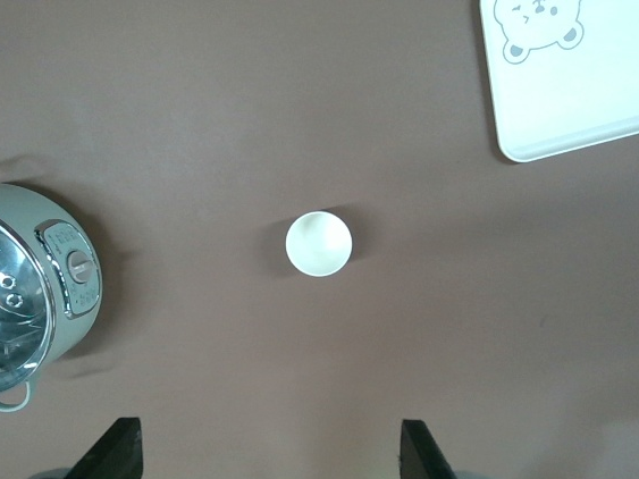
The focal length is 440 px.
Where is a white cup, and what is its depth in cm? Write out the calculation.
Position in the image: (319, 243)
Edges: (286, 244), (351, 244)
Apparent size = 351 - 286 = 65 px
Physical size ~ 8.0 cm
Distance from the camera = focal length * physical size / apparent size = 440 * 8.0 / 65 = 54.2 cm
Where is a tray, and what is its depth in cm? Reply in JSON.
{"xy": [573, 62], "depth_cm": 52.3}
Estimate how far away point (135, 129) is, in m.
0.567
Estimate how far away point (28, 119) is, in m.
0.569
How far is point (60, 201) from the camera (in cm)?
59.7
